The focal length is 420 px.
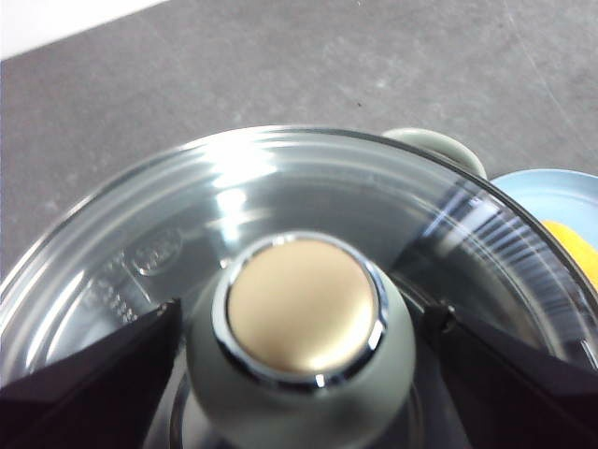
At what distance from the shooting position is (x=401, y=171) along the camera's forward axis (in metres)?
0.211

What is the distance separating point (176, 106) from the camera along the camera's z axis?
424mm

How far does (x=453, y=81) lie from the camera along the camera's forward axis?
0.444 metres

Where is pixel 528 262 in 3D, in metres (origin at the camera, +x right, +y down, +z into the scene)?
(0.096, 0.016, 0.185)

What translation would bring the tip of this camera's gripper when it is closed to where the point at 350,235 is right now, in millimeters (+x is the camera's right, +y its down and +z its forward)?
(24, -22, 89)

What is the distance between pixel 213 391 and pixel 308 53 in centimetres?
42.7

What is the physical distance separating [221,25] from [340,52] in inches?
5.74

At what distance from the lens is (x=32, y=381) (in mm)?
83

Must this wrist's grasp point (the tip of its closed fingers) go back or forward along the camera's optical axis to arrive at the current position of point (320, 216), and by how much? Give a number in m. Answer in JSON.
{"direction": "forward", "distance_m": 0.088}

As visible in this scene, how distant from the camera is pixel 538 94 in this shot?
433 millimetres

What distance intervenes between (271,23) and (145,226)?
385mm

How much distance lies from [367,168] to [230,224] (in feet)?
0.247

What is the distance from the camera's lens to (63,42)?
18.97 inches

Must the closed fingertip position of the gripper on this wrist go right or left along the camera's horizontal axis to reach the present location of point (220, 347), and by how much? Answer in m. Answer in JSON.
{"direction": "left", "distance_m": 0.022}

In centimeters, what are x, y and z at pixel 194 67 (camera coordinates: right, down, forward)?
(-11.9, -16.9, 45.7)

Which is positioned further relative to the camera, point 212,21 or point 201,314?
point 212,21

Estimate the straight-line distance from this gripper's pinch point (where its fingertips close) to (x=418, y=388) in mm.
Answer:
78

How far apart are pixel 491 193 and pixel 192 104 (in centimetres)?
32.2

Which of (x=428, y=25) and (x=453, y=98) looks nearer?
(x=453, y=98)

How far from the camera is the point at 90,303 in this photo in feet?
0.610

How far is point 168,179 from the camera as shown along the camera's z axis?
0.663 ft

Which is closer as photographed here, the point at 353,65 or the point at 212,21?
the point at 353,65

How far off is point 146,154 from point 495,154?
12.56 inches

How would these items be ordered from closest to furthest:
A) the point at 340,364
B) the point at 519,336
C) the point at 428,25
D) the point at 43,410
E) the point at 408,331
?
the point at 43,410
the point at 340,364
the point at 408,331
the point at 519,336
the point at 428,25

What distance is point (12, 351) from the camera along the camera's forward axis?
6.33 inches

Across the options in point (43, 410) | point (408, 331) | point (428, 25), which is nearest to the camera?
point (43, 410)

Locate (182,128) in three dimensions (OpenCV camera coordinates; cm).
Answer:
(-11.8, -9.3, 40.7)
